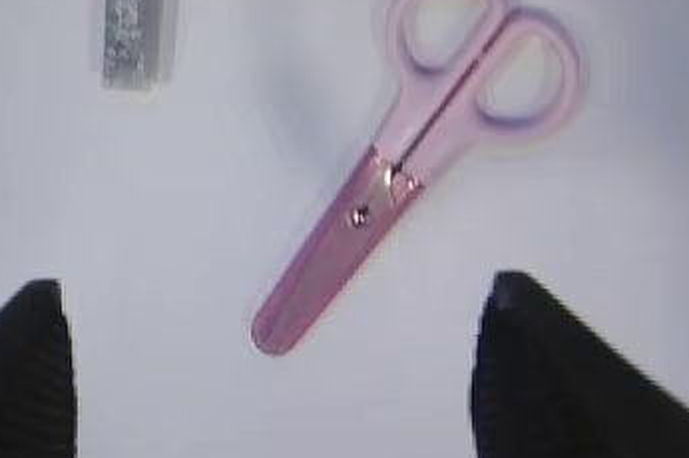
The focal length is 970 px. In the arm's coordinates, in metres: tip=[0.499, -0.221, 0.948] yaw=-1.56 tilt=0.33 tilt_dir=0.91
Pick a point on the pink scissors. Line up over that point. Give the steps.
Pink scissors: at (417, 150)
Spot straight below the gripper: (400, 72)
Gap right in the image ≈ 0.006 m
Gap up in the image ≈ -0.021 m
Image right, in the arm's axes = (cos(yaw), sin(yaw)) = (cos(-1.56), sin(-1.56)) = (0.011, -1.000)
Image up, in the arm's axes = (-sin(yaw), cos(yaw)) = (1.000, 0.011)
Move = gap right · image right + gap up · image up = 0.006 · (0.011, -1.000) + (-0.021) · (1.000, 0.011) = (-0.021, -0.006) m
New position = tip + move = (0.499, -0.221) + (-0.021, -0.006) = (0.478, -0.227) m
Length of the move = √((-0.021)² + (-0.006)²) = 0.022 m
Already lined up (within 0.02 m)? 0.022 ≥ 0.02, so no
